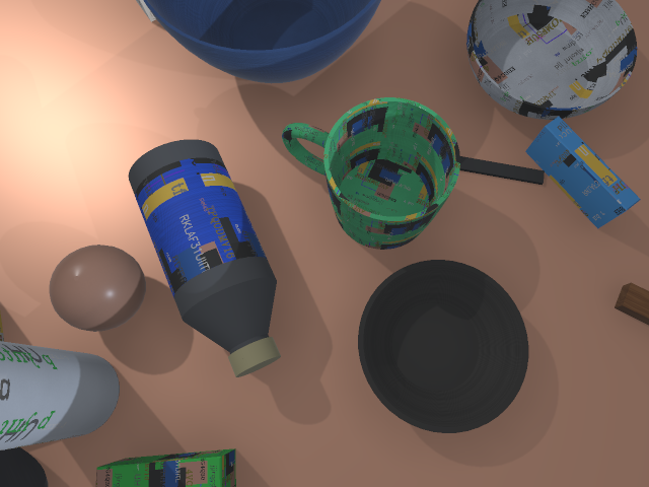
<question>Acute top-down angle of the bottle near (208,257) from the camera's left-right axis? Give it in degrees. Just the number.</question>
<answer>65</answer>
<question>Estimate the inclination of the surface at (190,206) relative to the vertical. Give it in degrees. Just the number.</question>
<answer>84</answer>
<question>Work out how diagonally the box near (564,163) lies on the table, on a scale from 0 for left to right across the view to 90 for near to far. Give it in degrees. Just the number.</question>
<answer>54</answer>
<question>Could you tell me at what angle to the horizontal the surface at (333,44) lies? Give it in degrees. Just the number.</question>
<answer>80</answer>
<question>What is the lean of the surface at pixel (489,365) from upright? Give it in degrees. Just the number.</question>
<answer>40</answer>
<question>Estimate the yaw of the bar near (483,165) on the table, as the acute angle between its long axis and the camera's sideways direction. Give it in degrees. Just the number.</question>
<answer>12</answer>
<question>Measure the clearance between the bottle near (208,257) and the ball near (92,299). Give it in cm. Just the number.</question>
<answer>1.5</answer>
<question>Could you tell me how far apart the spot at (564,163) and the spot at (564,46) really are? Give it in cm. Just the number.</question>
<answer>12.5</answer>
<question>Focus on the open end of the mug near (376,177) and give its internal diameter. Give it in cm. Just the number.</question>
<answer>7.8</answer>
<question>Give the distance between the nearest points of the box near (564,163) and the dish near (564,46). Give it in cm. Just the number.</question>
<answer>0.6</answer>
